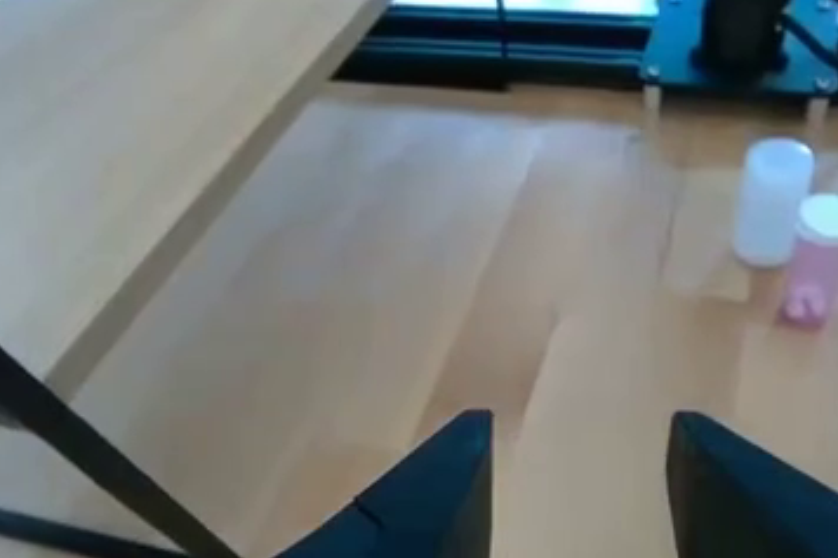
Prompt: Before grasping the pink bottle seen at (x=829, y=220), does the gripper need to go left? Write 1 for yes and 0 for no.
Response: 0

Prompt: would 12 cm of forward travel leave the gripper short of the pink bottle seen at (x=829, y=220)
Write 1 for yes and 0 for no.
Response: 1

